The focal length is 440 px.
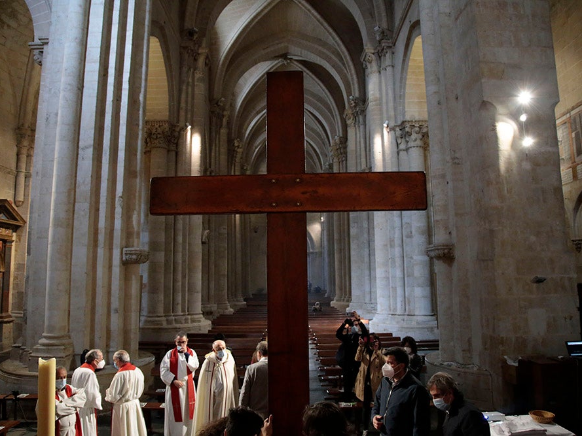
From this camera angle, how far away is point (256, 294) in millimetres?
42159

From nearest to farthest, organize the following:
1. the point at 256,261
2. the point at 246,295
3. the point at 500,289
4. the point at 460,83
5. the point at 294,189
1. the point at 294,189
2. the point at 500,289
3. the point at 460,83
4. the point at 246,295
5. the point at 256,261

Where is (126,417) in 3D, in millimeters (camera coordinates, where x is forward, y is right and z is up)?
(4719, -1784, -2158)

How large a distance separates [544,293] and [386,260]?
8427mm

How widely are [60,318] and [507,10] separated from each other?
811 cm

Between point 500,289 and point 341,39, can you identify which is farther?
point 341,39

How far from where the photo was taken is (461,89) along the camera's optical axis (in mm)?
6990

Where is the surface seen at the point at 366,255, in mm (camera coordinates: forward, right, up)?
(19055, 3271, -1611)

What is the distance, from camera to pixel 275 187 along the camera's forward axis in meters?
2.47

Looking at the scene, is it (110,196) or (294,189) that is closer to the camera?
(294,189)

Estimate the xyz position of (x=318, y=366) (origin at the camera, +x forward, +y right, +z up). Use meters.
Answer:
(9.50, 0.59, -3.20)

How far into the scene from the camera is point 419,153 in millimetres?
13913

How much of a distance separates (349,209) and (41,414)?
1.85 meters

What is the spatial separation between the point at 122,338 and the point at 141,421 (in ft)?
10.2

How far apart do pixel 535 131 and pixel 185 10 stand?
1215 centimetres

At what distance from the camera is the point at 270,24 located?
2169cm

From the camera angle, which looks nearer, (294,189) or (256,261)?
(294,189)

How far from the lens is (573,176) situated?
12824mm

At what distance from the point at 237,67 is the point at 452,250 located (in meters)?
17.5

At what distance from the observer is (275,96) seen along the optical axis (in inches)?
102

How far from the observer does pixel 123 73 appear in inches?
320

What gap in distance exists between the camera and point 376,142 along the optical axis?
14835 millimetres

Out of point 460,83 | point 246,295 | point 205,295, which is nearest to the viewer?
point 460,83
